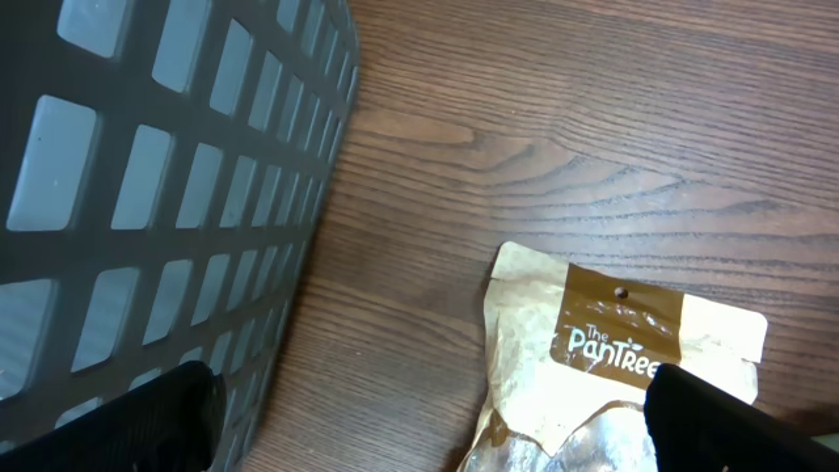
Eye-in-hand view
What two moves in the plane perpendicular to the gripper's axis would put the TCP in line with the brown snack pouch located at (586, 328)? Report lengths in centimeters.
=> It's 9.6cm right and 8.3cm down in the gripper's frame.
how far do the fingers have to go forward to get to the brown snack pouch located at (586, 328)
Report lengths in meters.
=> 0.126m along the approach axis.
